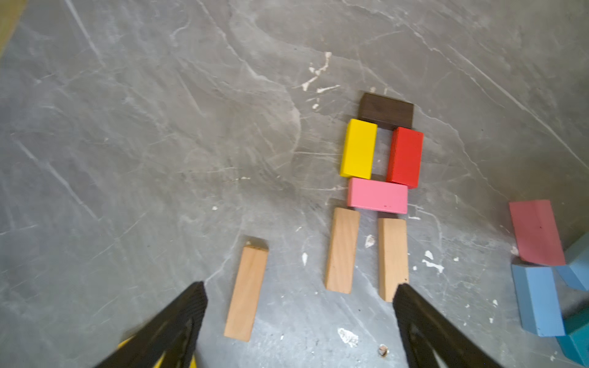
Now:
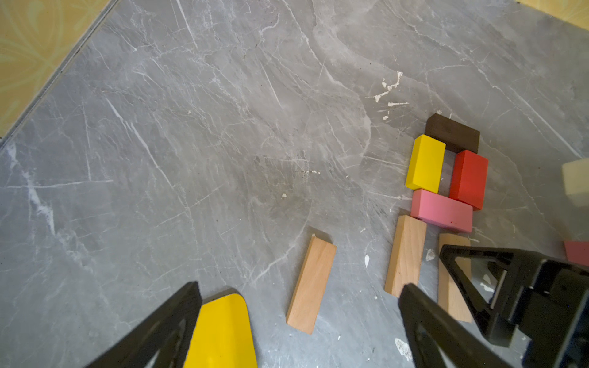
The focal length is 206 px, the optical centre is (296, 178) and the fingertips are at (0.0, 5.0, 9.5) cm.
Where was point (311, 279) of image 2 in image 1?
[244, 289]
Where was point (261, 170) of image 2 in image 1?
[188, 186]
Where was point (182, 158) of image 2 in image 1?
[105, 189]
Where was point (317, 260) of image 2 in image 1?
[248, 269]
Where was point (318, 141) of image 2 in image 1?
[245, 145]
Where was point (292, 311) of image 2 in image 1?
[227, 323]
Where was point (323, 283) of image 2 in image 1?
[256, 291]
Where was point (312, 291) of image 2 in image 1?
[246, 300]
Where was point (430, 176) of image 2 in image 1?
[361, 163]
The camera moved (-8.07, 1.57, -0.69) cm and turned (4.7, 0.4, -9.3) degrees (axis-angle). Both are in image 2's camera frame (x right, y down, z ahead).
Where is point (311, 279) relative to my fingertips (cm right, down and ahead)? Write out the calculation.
In image 1: (244, 289)
Lens distortion: small
With the camera's turn undone = (244, 289) rotated by (-4.7, -0.4, 9.3) degrees = (220, 301)
Disparity in x = 220 - 311 = -91 px
Pixels from centre = 220 - 296 = -76 px
Depth = (focal length · move right - pixels from centre · move ahead) / disparity = (206 · (-8.07) - (-76) · (-0.69)) / (-91) = (-1662.42 - 52.44) / (-91) = -1714.86 / (-91) = 18.8 cm
Right of the camera ≈ 1.4 cm
Down from the camera ≈ 8.7 cm
Offset = (right, down, depth) - fingertips = (1.4, 8.7, 18.8) - (0.0, 5.0, 9.5) = (1.4, 3.7, 9.3) cm
Between the fingers? no
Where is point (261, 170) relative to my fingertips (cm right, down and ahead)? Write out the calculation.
In image 1: (188, 186)
Lens distortion: small
With the camera's turn undone = (188, 186) rotated by (-4.7, -0.4, 9.3) degrees = (185, 185)
Disparity in x = 185 - 261 = -76 px
Pixels from centre = 185 - 296 = -111 px
Depth = (focal length · move right - pixels from centre · move ahead) / disparity = (206 · (-8.07) - (-111) · (-0.69)) / (-76) = (-1662.42 - 76.59) / (-76) = -1739.01 / (-76) = 22.9 cm
Right of the camera = (x - centre x) · depth / focal length = (261 - 296) · 22.9 / 206 = -3.9 cm
Down from the camera = (y - centre y) · depth / focal length = (170 - 178) · 22.9 / 206 = -0.9 cm
Offset = (right, down, depth) - fingertips = (-3.9, -0.9, 22.9) - (0.0, 5.0, 9.5) = (-3.9, -5.9, 13.4) cm
Between the fingers? no
